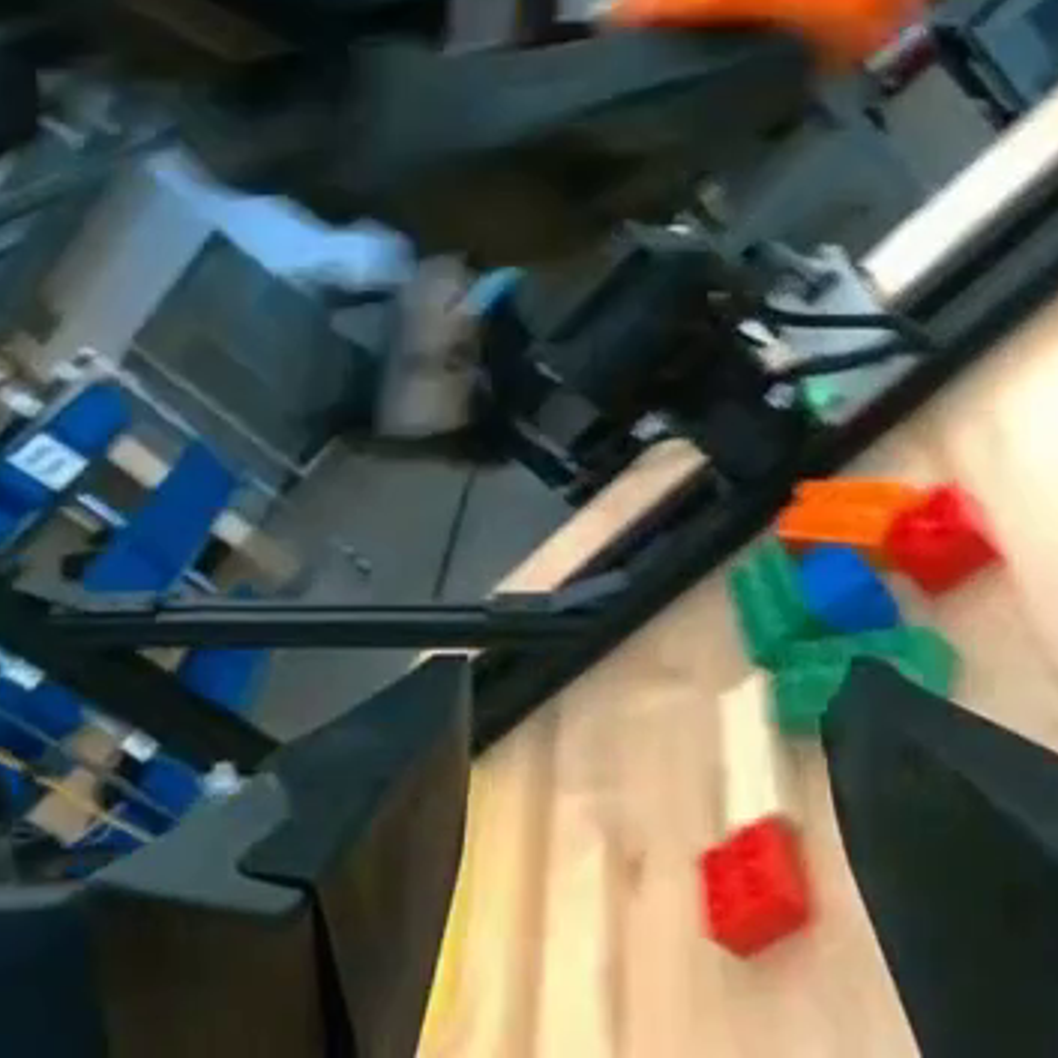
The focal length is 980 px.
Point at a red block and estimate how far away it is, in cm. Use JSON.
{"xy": [753, 864], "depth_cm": 31.9}
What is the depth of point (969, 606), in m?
0.347
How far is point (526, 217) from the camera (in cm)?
18.2
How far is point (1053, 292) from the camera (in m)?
0.422
